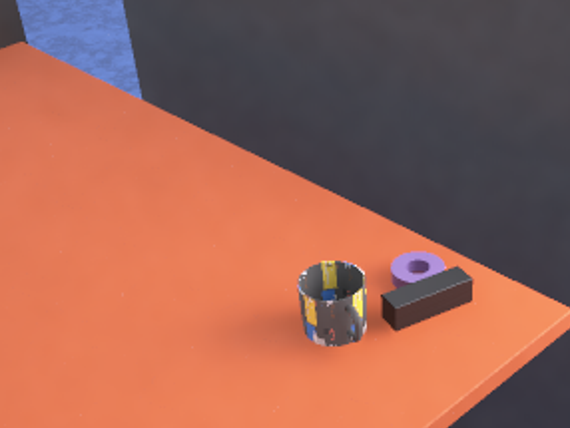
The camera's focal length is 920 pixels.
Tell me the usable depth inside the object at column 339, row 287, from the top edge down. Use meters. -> 0.07
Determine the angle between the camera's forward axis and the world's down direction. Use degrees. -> 58
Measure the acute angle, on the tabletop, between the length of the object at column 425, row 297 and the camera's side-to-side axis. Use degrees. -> 26
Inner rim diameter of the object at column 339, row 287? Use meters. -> 0.08
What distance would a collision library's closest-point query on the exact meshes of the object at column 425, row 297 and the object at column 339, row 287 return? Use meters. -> 0.02
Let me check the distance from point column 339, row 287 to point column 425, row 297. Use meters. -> 0.11
